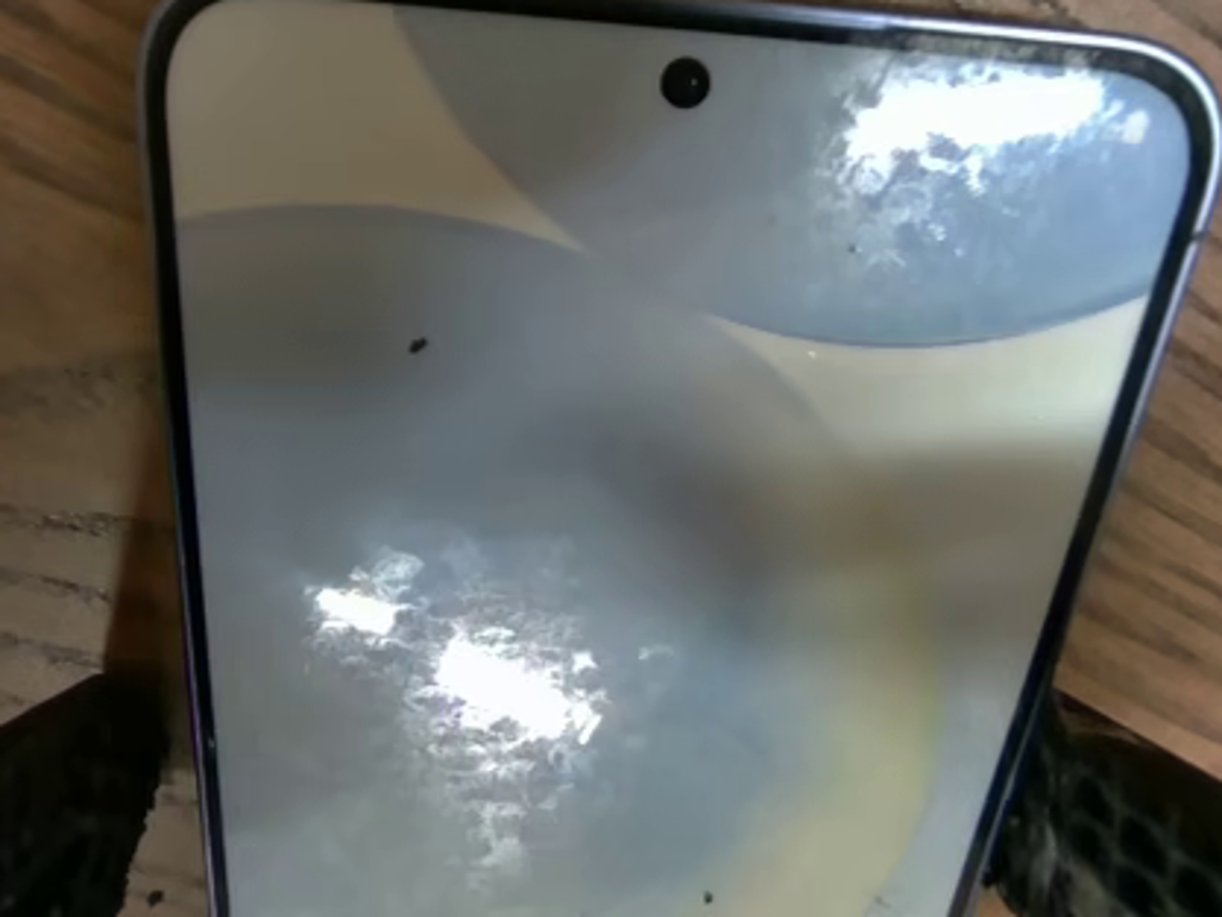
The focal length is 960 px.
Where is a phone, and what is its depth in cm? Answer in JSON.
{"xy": [669, 285], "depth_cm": 7.1}
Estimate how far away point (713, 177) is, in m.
0.069
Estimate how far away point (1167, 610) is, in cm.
9.1
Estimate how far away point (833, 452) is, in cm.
7.6
